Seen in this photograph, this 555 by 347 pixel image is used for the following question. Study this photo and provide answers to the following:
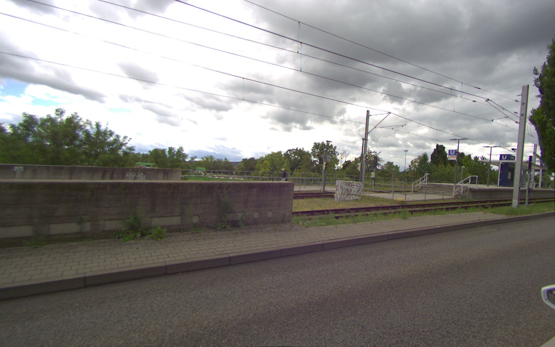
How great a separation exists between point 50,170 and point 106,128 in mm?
11200

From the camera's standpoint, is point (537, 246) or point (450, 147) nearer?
point (537, 246)

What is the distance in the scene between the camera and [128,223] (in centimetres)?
552

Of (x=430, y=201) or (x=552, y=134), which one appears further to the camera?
(x=552, y=134)

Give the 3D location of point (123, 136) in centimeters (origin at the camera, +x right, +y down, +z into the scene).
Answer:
(-1308, -314, 2382)

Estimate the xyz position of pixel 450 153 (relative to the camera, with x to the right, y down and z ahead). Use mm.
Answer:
(16120, -2046, 26913)

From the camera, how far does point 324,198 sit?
17.9 m

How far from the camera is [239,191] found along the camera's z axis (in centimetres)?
675

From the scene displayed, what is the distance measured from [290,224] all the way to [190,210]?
97.0 inches

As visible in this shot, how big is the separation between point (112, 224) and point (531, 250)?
8512 millimetres

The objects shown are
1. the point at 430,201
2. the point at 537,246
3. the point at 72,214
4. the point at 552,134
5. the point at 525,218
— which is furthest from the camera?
the point at 552,134

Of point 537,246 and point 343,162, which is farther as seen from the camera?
point 343,162

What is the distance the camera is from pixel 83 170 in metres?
14.6

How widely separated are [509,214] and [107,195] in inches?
517

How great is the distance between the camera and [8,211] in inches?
179

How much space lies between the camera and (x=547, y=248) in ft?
20.3

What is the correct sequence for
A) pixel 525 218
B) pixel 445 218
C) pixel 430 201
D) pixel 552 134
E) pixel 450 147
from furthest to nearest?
pixel 450 147 → pixel 552 134 → pixel 430 201 → pixel 525 218 → pixel 445 218

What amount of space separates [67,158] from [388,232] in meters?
24.6

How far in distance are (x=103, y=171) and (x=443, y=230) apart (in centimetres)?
1577

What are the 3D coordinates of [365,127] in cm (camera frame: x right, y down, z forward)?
(851, -451, 2806)

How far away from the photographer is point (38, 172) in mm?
13598

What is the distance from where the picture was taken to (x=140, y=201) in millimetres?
5577

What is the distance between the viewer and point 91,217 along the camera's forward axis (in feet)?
16.9
